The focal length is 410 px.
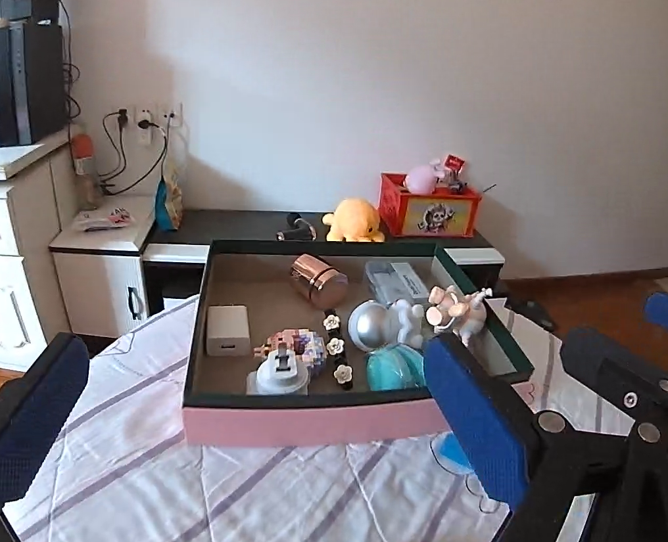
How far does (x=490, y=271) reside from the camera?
1341 mm

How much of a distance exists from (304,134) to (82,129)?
2.596 ft

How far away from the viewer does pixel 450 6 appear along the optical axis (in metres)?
1.23

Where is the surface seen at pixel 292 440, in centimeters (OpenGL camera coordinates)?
(-2.7, -12.9, -28.8)

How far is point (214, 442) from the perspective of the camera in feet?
0.91

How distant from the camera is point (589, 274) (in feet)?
6.71

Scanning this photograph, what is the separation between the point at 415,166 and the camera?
1508 mm

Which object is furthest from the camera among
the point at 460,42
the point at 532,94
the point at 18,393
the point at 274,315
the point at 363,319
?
the point at 532,94

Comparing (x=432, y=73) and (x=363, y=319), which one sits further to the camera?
(x=432, y=73)

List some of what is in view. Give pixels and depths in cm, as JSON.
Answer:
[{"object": "striped bed", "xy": [196, 510], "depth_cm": 22.8}, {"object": "tray", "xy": [302, 421], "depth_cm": 27.8}, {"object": "doll", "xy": [457, 313], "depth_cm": 35.1}]

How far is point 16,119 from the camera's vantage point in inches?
32.67

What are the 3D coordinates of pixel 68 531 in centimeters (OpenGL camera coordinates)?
(-15.6, -17.9, -18.1)

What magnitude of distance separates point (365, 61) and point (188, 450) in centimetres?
134.5

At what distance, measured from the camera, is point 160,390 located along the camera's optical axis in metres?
0.31

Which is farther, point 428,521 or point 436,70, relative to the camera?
point 436,70

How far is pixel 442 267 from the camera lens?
0.49 m

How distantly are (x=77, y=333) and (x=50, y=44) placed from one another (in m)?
0.97

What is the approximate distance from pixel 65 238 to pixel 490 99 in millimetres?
1624
